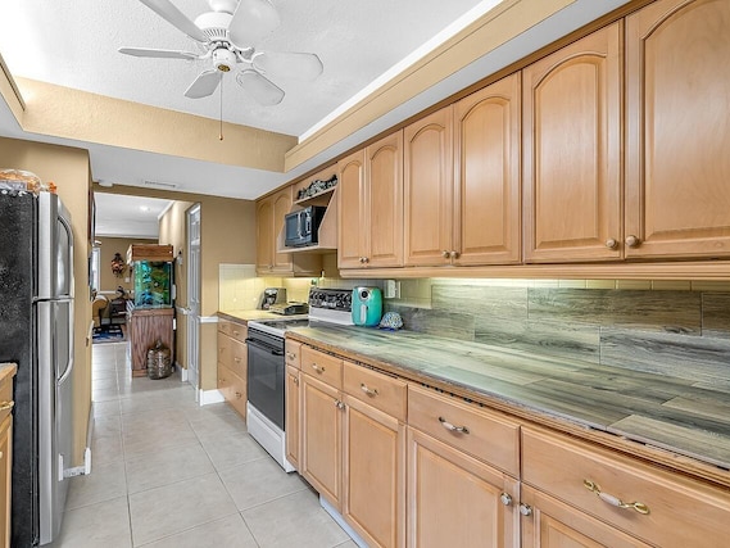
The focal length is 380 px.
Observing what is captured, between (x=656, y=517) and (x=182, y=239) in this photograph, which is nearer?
(x=656, y=517)

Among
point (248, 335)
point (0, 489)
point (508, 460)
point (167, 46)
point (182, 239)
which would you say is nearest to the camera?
point (508, 460)

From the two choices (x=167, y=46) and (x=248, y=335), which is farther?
(x=248, y=335)

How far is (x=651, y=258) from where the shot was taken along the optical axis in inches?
48.2

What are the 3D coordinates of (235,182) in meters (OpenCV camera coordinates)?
(-1.16, -0.81, 3.36)

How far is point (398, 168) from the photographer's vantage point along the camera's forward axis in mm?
2202

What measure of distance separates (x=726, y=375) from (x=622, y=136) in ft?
2.81

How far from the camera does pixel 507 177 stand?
1628mm

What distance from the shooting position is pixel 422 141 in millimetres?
2049

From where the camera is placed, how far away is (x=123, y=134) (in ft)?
7.76

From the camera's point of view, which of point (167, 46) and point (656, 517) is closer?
point (656, 517)

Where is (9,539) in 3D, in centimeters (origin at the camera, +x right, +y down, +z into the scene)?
(-147, 110, 152)

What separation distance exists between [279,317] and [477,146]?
219 centimetres

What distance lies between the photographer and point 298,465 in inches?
93.0

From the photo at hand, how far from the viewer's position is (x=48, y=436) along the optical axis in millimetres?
1641

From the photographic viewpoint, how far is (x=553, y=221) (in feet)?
4.80

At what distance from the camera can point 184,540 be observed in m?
1.89

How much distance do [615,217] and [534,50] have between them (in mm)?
724

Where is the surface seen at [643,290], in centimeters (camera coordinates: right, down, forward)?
(107, 6, 153)

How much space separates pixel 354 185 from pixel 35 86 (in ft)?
6.30

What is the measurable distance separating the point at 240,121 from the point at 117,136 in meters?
0.80

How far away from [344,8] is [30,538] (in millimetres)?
2606

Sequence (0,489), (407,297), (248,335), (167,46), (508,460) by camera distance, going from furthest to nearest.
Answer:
(248,335)
(407,297)
(167,46)
(0,489)
(508,460)
